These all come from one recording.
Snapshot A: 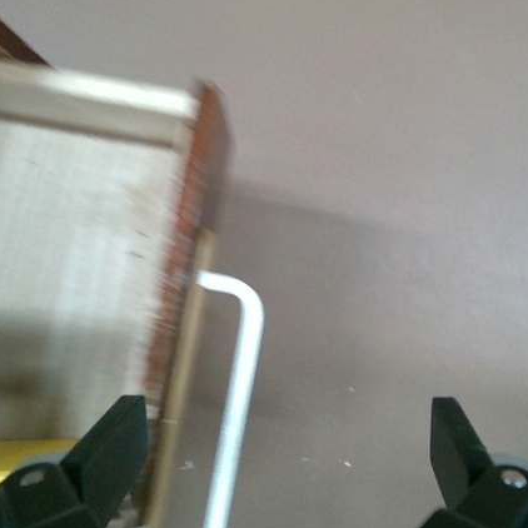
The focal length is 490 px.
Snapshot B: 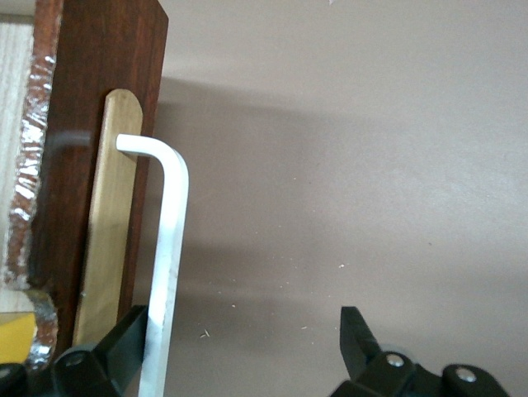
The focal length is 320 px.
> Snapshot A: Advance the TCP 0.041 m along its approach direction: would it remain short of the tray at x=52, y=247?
yes
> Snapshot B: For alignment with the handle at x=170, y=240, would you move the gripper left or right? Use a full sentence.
The side of the gripper that the handle at x=170, y=240 is on is the left.
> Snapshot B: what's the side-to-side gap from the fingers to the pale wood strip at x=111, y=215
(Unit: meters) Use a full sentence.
The left/right gap between the gripper fingers and the pale wood strip at x=111, y=215 measures 0.063 m to the left.
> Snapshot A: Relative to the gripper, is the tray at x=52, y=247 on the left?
yes
